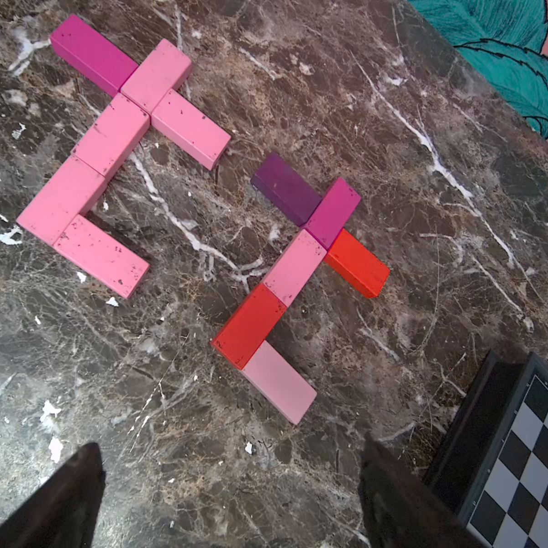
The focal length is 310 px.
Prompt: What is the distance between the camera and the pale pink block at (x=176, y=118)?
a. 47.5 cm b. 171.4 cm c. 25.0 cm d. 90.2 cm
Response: c

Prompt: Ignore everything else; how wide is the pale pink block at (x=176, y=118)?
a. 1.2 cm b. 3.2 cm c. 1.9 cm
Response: b

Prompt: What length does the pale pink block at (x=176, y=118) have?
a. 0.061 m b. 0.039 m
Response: a

